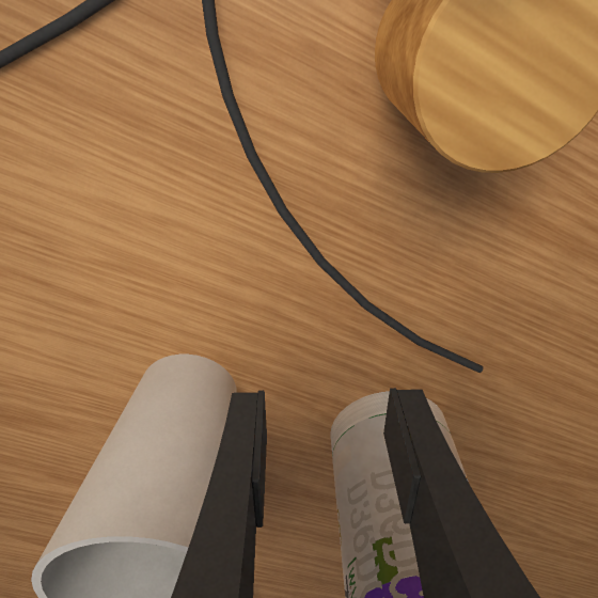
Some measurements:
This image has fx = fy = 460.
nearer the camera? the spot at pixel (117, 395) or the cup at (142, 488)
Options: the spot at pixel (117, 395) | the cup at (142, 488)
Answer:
the cup at (142, 488)
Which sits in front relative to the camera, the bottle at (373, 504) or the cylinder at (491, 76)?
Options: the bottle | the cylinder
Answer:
the cylinder
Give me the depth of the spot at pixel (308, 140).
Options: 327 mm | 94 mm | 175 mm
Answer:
175 mm
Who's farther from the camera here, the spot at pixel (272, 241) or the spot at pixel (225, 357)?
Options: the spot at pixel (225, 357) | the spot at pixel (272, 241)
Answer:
the spot at pixel (225, 357)
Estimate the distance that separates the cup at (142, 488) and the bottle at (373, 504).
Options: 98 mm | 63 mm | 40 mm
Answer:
98 mm
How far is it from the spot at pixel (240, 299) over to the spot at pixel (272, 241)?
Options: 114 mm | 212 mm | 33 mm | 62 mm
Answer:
33 mm
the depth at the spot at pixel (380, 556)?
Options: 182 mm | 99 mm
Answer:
182 mm
